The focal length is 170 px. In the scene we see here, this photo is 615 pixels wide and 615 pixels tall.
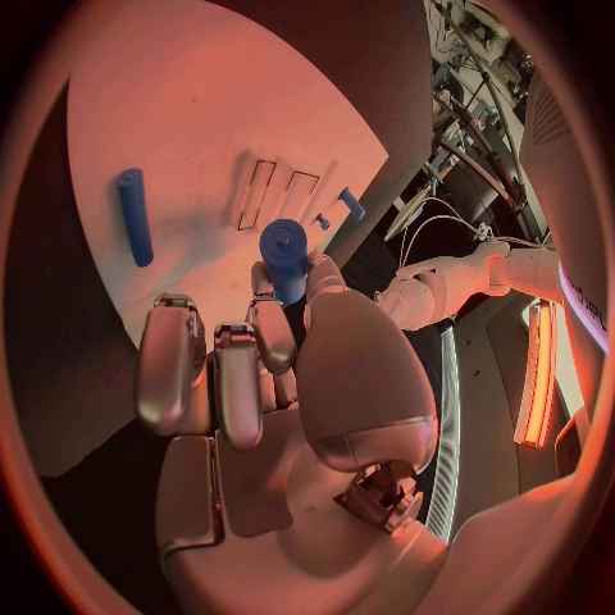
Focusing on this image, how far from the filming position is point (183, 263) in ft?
0.426

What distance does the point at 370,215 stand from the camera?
1.606 feet

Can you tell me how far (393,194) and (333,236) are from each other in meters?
0.305

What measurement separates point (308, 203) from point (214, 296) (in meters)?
0.154

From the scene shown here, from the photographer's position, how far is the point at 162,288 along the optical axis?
0.413ft

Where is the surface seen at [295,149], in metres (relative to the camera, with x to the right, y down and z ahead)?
(-0.006, -0.111, 0.128)

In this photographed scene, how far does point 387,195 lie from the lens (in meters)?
0.445

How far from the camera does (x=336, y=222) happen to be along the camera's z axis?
318 millimetres

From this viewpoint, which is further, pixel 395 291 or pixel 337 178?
pixel 395 291

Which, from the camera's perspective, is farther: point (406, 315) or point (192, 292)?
point (406, 315)

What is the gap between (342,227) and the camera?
388 millimetres

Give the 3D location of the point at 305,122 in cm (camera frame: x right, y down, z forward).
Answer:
(0.2, -12.1, 11.1)

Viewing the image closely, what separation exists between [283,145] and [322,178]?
0.079m

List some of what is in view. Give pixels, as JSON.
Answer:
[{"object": "board", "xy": [194, 115]}]

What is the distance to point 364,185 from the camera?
0.913ft

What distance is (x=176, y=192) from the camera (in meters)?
0.083

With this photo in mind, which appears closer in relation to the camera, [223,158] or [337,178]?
[223,158]

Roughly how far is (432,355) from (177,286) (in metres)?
2.872
